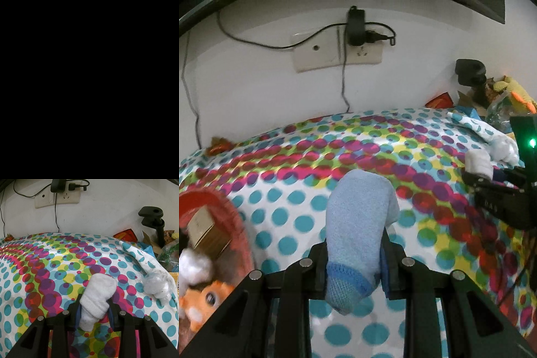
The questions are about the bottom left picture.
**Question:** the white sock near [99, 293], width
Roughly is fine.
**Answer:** 33 millimeters.

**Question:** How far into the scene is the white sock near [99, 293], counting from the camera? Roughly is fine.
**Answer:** 91 millimeters.

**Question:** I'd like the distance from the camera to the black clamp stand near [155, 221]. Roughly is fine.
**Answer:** 163 millimeters.

